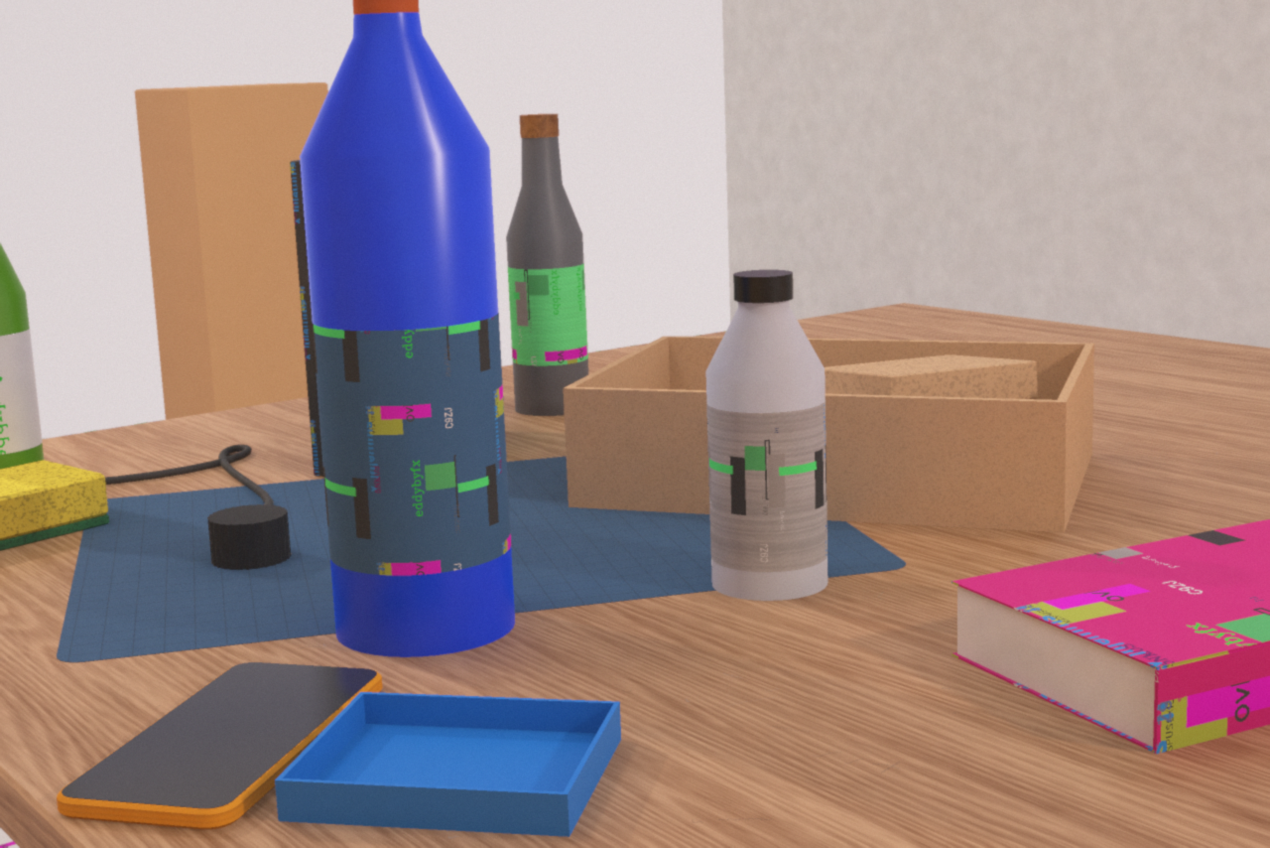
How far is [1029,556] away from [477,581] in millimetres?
311

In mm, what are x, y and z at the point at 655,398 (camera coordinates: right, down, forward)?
(12, -15, 1048)

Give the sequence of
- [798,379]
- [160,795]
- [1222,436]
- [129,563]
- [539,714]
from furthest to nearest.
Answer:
[1222,436] → [129,563] → [798,379] → [539,714] → [160,795]

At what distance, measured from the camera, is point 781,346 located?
86.5 centimetres

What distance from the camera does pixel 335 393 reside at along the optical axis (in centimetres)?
80.5

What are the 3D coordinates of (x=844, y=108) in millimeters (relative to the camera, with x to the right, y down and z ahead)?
(709, -1064, 5888)

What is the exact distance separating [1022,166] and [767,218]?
130.8 cm

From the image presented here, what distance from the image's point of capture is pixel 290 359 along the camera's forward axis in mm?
3700

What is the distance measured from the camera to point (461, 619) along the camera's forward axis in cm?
82.2

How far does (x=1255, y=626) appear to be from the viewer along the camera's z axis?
0.712 metres

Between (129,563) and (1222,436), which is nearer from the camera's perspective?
(129,563)

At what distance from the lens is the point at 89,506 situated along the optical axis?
1.071 meters

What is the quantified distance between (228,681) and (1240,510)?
0.590 m

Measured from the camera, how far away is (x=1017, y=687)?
2.468ft

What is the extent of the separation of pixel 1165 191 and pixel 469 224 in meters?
4.308

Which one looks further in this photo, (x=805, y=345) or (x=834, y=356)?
(x=834, y=356)

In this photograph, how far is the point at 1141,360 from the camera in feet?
4.919
